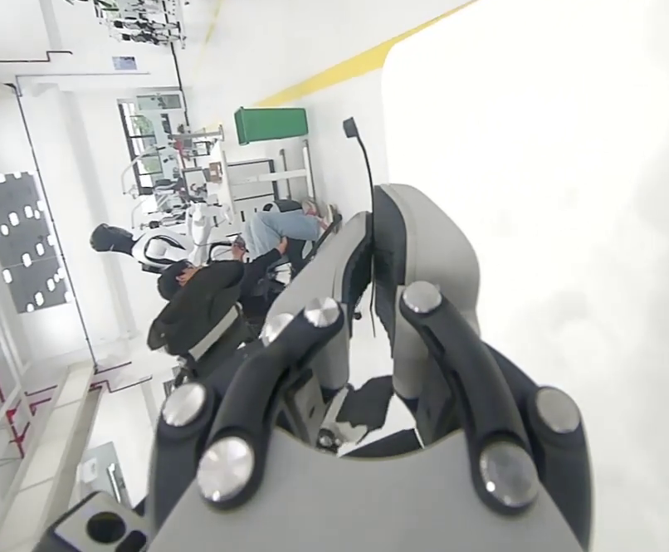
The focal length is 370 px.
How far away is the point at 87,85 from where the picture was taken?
207.62 inches

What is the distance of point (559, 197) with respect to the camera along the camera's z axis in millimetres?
268

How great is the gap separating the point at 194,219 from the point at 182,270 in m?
0.43

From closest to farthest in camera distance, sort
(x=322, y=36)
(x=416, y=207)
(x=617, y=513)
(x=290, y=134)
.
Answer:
(x=416, y=207)
(x=617, y=513)
(x=322, y=36)
(x=290, y=134)

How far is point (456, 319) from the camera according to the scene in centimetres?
8.4

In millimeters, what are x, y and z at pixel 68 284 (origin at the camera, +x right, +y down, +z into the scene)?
(-3911, 23, 6064)

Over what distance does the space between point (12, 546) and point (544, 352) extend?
6.51 meters

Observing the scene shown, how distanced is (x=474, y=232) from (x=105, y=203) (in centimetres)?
663.5

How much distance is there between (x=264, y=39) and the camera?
2.90m

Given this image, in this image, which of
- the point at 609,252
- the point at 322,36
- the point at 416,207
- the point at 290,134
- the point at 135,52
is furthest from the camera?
the point at 135,52

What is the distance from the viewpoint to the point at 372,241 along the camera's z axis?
118 mm

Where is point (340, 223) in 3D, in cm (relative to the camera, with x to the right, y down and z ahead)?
(5.4, -36.3, 240.5)

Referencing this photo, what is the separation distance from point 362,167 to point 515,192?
173.4cm

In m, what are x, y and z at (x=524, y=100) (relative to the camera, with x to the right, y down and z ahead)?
(0.156, -0.143, 0.265)

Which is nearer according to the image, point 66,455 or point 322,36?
point 322,36

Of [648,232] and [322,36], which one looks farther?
[322,36]

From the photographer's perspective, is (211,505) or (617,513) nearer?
(211,505)

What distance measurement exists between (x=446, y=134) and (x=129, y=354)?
7115 millimetres

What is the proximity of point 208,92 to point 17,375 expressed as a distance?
4648mm

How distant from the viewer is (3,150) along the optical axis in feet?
17.54

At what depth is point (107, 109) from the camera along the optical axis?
5.45 metres

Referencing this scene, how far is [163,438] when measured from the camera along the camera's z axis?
7.5cm

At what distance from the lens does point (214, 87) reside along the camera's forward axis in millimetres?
4695
